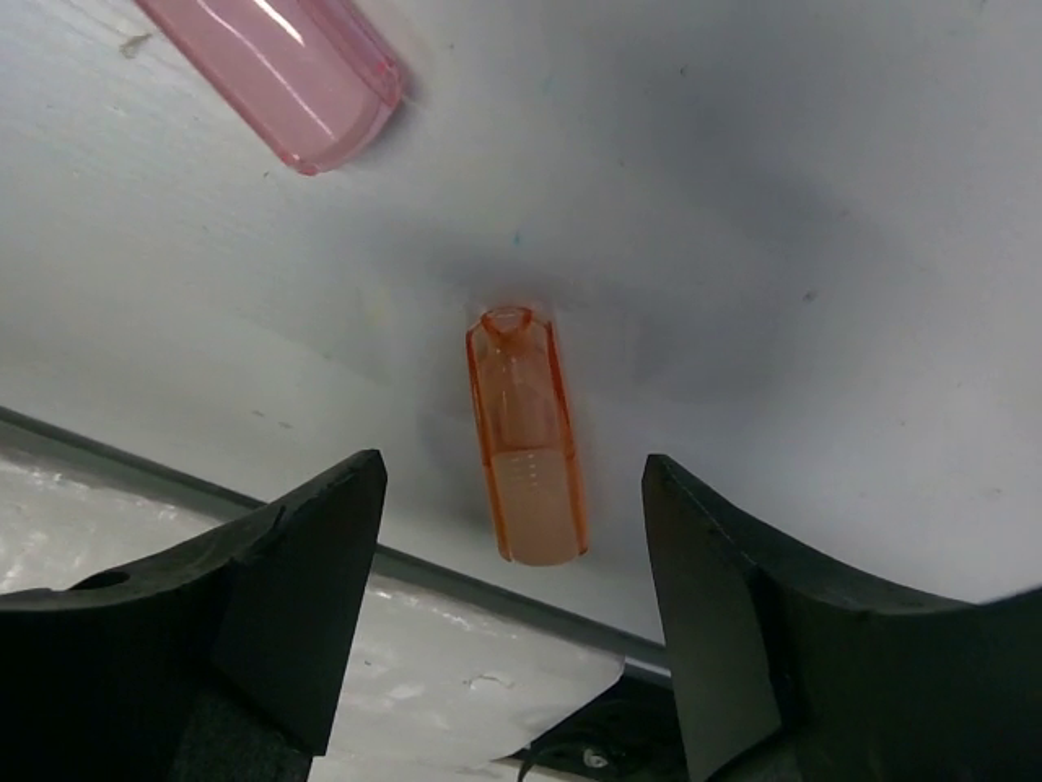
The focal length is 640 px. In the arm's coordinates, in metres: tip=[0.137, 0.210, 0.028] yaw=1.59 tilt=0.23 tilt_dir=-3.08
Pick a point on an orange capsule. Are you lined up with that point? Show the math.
Orange capsule: pixel (526, 465)
Spot straight below the gripper: (512, 432)
Offset right in the image ≈ 0.004 m
Offset up in the image ≈ -0.011 m
Image right, in the arm's axes = (cos(yaw), sin(yaw)) = (cos(1.59), sin(1.59)) = (-0.019, 1.000)
Image up, in the arm's axes = (-sin(yaw), cos(yaw)) = (-1.000, -0.019)
Move = offset right · image right + offset up · image up = 0.004 · (-0.019, 1.000) + (-0.011) · (-1.000, -0.019) = (0.011, 0.004) m
New position = tip + move = (0.137, 0.210) + (0.011, 0.004) = (0.148, 0.214) m
Length of the move = √(0.011² + 0.004²) = 0.012 m
Lined up (within 0.02 m)? 0.012 < 0.02, so yes
